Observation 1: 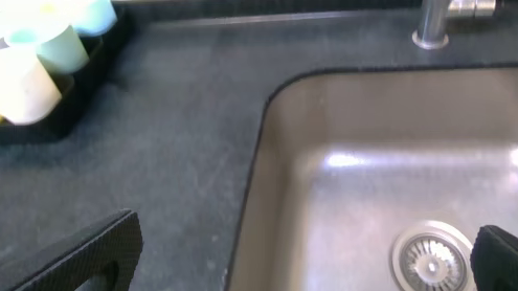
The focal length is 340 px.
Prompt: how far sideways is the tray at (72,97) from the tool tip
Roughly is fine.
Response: Probably 12 inches to the left.

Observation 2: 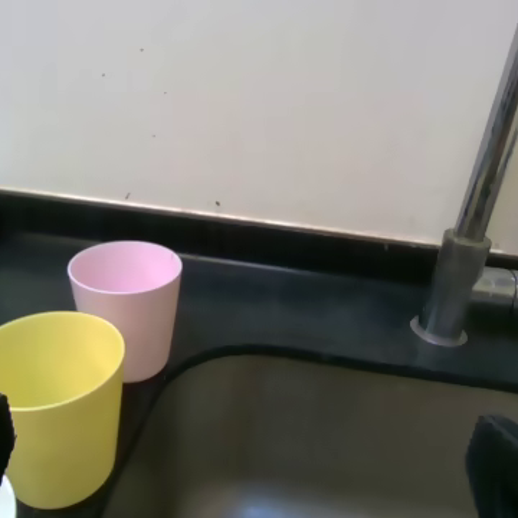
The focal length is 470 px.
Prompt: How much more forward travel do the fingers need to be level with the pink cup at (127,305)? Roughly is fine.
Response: I'd say 6 inches.

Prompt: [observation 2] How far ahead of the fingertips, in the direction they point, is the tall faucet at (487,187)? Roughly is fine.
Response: About 10 inches, forward only.

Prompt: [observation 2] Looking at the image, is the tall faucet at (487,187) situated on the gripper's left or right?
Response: Hmm, right.

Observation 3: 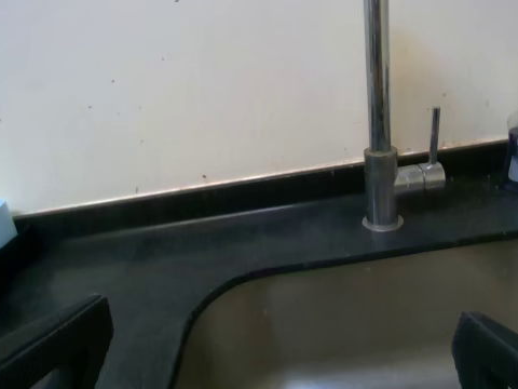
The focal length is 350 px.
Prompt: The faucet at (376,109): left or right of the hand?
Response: Right, judging by the image.

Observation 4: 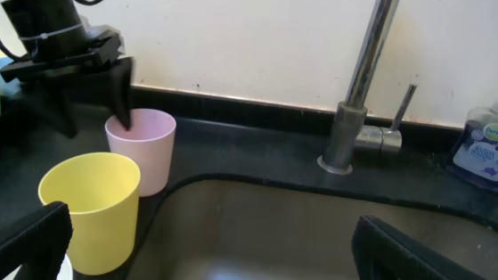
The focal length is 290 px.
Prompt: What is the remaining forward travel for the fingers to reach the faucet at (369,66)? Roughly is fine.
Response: About 10 inches along the axis.

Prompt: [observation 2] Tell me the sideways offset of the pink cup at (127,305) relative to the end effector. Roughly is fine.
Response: Probably 3 inches to the left.

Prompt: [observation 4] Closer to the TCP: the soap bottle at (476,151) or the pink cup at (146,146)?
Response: The pink cup, it's closer.

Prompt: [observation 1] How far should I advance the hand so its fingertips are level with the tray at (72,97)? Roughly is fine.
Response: 11 inches or so.

